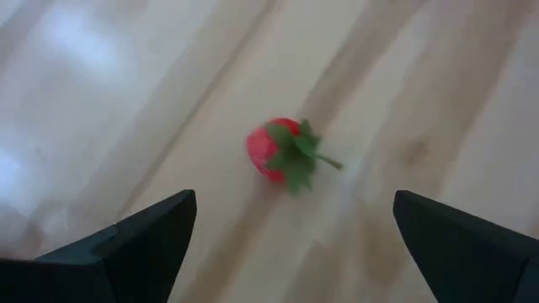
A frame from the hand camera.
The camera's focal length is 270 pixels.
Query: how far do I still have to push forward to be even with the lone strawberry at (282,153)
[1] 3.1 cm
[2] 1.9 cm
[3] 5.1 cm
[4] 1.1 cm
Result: [1]
